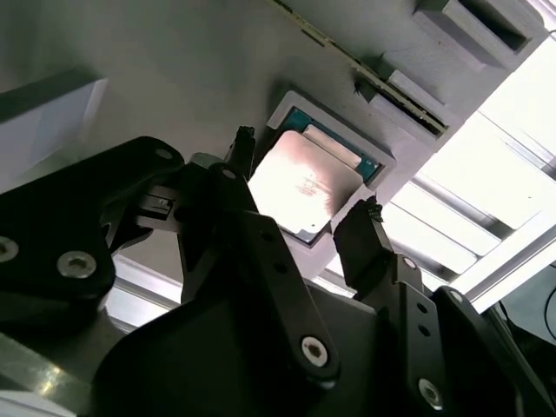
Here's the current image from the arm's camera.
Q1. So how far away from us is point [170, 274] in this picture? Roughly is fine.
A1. 21 centimeters

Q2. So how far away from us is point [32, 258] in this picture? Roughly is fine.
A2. 6 centimeters

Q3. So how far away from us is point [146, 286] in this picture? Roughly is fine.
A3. 22 centimeters

